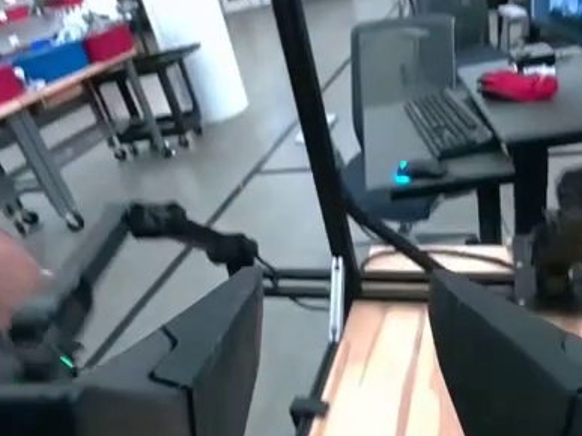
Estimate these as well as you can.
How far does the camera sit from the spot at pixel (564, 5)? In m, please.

1.19

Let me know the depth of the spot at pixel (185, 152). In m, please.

4.51

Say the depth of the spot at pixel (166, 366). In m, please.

0.06

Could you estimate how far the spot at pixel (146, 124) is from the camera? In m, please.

4.47

